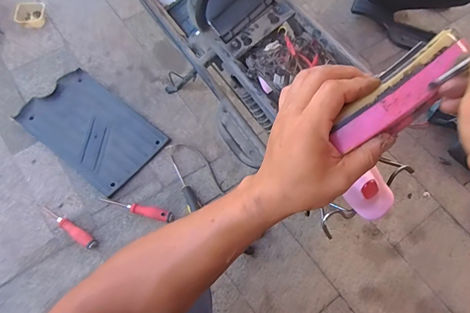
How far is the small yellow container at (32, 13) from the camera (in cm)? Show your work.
Edge pixels: (13, 15), (46, 15)
Physical size ~ 11.4 cm
Apparent size = 46 - 13 = 33 px
Focal length ~ 350 px
Distance = focal length * physical size / apparent size = 350 * 11.4 / 33 = 120.9 cm
